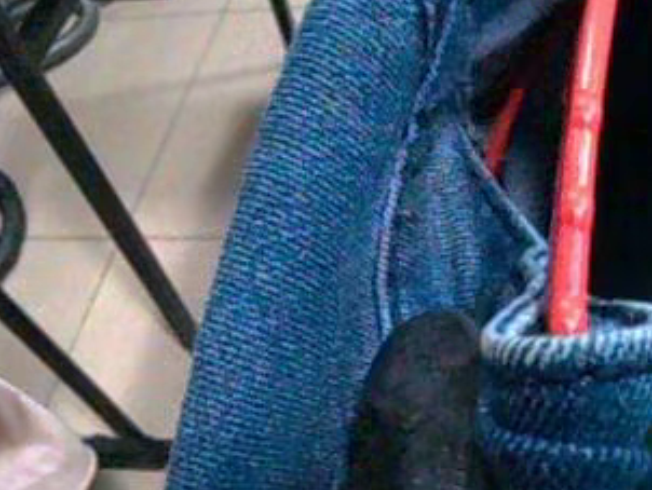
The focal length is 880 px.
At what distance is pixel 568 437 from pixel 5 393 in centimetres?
72.5

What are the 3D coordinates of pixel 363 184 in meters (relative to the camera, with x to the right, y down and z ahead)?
(0.005, -0.007, 0.102)

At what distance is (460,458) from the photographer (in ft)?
0.205

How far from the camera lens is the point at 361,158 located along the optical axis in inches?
3.96

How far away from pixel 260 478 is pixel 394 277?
3.2 cm

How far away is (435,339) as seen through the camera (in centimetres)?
8.1

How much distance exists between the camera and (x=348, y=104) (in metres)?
0.099

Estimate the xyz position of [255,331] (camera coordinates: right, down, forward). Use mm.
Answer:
(-7, 9, 92)

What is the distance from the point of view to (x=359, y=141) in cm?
10.0

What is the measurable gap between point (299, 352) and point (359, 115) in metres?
0.028

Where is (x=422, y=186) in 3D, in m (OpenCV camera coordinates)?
(0.014, -0.008, 0.122)

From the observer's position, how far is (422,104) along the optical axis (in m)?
0.113

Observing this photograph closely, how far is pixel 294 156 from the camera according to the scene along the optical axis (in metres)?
0.097

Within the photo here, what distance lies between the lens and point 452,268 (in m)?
0.121

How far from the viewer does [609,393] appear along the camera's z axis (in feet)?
0.192
